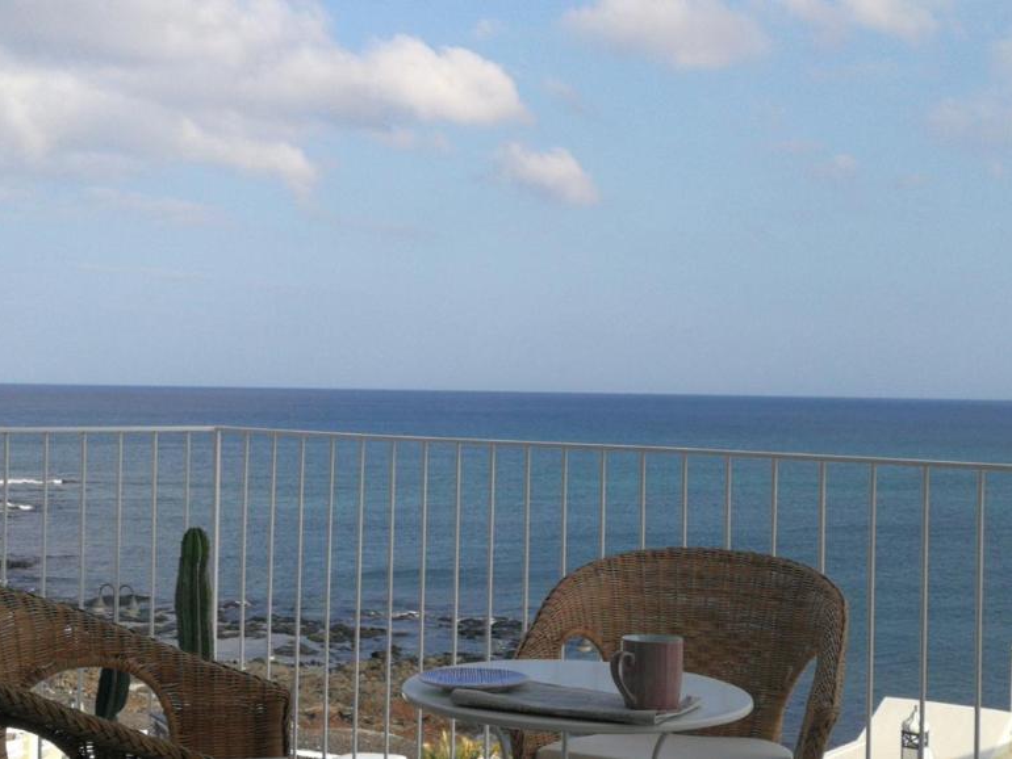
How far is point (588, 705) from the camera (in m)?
2.049
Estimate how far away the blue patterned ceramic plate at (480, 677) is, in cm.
219.7
